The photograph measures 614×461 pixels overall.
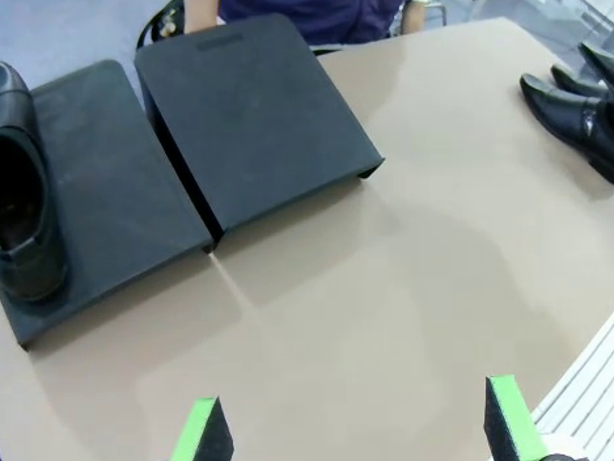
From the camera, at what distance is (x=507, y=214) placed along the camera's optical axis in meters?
0.626

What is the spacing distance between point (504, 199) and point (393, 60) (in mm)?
314

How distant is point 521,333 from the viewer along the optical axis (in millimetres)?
521

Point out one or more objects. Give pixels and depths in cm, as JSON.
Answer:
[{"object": "stand", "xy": [254, 119], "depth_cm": 51.8}]

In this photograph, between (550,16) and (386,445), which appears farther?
(550,16)

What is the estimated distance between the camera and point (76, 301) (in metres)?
0.393

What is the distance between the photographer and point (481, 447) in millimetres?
434

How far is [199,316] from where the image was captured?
47.2 cm

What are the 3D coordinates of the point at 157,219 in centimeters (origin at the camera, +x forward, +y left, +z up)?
(44.5, 14.4, 1.2)

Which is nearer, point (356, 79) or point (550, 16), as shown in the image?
point (356, 79)

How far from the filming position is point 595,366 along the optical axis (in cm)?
66.0

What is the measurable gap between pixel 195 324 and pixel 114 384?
0.103 metres

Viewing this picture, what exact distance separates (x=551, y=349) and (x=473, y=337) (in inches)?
4.40

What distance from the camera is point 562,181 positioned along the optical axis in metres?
0.691

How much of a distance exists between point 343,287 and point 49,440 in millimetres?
348

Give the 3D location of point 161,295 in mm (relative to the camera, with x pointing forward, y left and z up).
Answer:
(478, 152, -65)

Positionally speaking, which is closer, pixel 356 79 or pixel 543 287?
pixel 543 287

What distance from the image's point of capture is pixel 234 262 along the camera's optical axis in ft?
1.686
